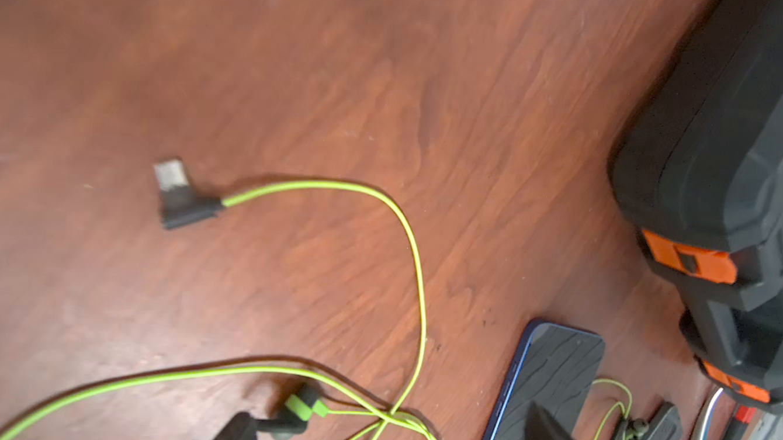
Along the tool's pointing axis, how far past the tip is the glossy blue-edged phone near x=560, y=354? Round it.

0.14 m

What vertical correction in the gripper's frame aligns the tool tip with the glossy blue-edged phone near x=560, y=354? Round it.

Down 0.13 m

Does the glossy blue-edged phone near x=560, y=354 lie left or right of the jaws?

Right

